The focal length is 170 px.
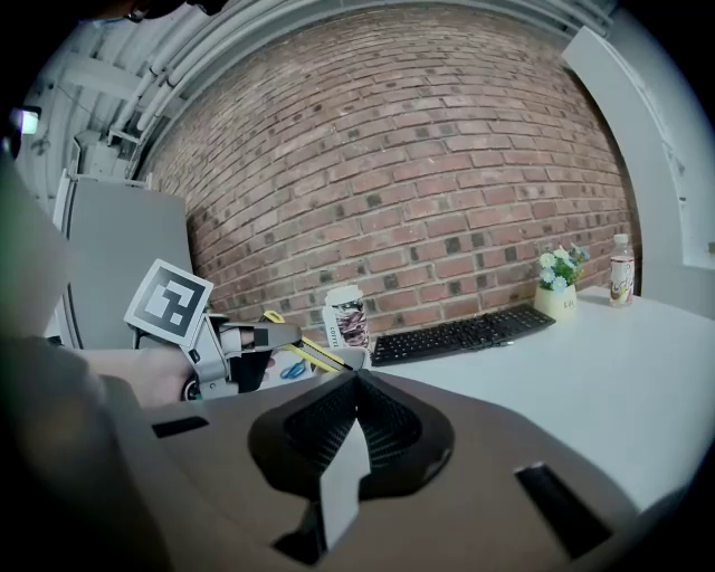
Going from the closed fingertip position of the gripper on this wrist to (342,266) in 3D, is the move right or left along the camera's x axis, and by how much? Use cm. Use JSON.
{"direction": "left", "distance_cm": 4.0}

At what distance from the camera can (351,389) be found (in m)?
0.096

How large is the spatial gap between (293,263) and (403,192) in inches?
15.21

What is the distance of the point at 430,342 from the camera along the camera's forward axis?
36.6 cm

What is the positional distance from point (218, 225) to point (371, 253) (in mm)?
632

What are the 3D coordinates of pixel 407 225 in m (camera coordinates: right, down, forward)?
(0.130, -0.167, 0.429)

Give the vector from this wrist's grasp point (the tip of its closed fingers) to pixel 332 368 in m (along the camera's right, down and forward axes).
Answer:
(-0.033, 0.071, 0.137)

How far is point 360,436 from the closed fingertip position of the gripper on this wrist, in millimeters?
177

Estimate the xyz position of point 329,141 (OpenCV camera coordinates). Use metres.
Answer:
(-0.092, -0.452, 0.423)

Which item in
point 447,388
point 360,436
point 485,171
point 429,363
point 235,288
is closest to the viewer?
point 360,436

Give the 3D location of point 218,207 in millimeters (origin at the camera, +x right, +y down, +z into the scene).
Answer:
(-574, -328, 536)

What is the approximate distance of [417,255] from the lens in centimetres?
43.7

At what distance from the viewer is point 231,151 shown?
48.6 cm

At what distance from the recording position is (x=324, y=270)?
49.4 centimetres

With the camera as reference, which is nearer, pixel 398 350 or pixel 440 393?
pixel 440 393

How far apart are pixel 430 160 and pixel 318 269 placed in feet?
1.487

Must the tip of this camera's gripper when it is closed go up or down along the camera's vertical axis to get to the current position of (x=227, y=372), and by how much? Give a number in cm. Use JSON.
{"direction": "down", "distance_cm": 2.6}

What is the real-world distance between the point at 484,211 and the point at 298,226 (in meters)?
0.541

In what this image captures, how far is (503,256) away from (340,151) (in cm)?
56.4

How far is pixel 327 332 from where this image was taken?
36.1 centimetres

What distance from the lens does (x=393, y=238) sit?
1.447ft

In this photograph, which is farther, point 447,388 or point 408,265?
point 408,265

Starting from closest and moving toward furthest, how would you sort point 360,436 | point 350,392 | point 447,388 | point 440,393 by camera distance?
point 440,393, point 350,392, point 360,436, point 447,388

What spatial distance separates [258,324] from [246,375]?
0.080 metres

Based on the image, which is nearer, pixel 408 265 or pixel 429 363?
pixel 429 363

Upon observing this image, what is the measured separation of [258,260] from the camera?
0.533m

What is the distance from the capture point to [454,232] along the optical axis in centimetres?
40.8
